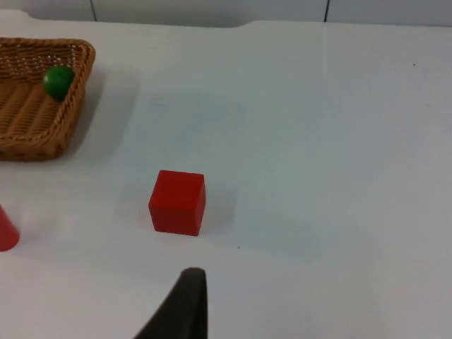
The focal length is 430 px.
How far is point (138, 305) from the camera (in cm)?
40.7
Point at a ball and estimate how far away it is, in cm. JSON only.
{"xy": [58, 80], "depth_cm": 55.3}
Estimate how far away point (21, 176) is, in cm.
51.6
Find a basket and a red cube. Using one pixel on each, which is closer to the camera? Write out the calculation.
Basket: pixel (80, 85), depth ≈ 52.6 cm
Red cube: pixel (177, 202), depth ≈ 42.4 cm
Comparison: 42.4 < 52.6
Closer: red cube
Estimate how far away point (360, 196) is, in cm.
48.9
